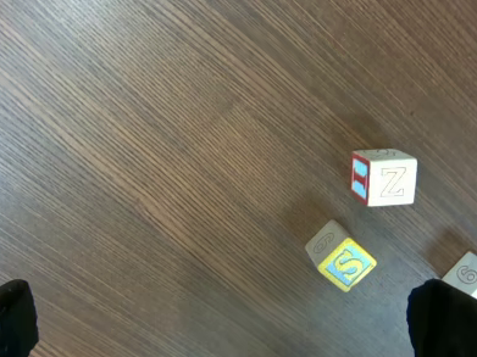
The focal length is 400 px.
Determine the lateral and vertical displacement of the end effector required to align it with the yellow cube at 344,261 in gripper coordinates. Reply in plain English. The gripper should go 2.9 inches to the right and 3.8 inches down.
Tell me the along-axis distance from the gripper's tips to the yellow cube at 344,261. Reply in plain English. 5.1 inches along the approach axis.
